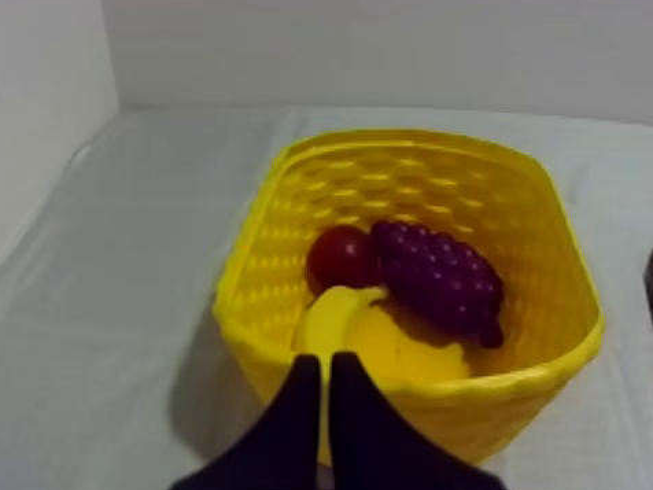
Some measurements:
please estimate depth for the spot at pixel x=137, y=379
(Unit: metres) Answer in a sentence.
The estimated depth of the spot at pixel x=137, y=379 from the camera is 0.344 metres.
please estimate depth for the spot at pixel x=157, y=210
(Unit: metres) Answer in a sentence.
The estimated depth of the spot at pixel x=157, y=210 from the camera is 0.514 metres.
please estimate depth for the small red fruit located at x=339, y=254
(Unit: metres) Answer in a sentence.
The estimated depth of the small red fruit located at x=339, y=254 from the camera is 0.376 metres.
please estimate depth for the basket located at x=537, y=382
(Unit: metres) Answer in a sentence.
The estimated depth of the basket located at x=537, y=382 from the camera is 0.204 metres.
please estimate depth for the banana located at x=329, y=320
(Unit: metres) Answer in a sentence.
The estimated depth of the banana located at x=329, y=320 from the camera is 0.340 metres.
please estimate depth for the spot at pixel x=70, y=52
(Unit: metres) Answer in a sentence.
The estimated depth of the spot at pixel x=70, y=52 from the camera is 0.574 metres.
